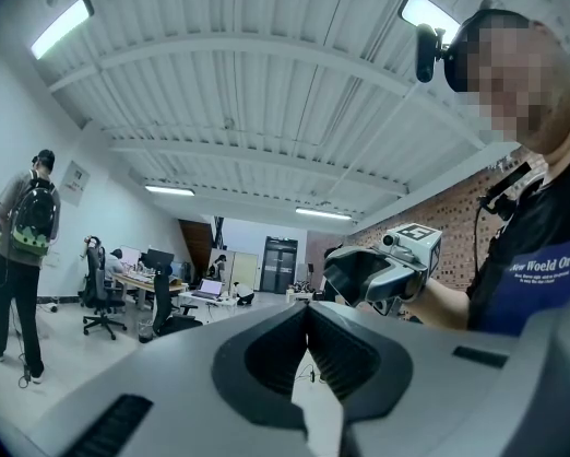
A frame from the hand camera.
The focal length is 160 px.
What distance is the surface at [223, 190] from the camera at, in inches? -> Approximately 142.3 in.
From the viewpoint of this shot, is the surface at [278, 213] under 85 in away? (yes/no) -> no
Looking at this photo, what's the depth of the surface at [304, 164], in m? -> Depth: 2.232 m.
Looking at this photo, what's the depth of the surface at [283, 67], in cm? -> Its depth is about 107.4 cm.
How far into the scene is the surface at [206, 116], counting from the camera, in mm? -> It's 1680 mm away.
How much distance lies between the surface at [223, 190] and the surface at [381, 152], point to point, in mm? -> About 3218 mm.
